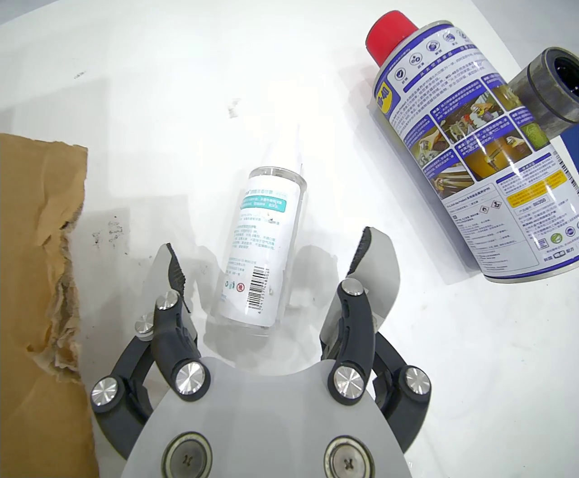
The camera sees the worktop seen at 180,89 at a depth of 18.5 centimetres.
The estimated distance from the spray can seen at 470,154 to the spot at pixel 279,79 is 15.6 centimetres.
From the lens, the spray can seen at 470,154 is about 11.2 centimetres away.
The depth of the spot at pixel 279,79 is 18.8 centimetres.
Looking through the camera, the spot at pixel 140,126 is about 17.7 centimetres away.
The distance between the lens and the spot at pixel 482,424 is 12.9 centimetres.
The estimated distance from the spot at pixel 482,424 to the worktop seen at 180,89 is 34.7 centimetres.
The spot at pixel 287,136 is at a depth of 17.1 centimetres.
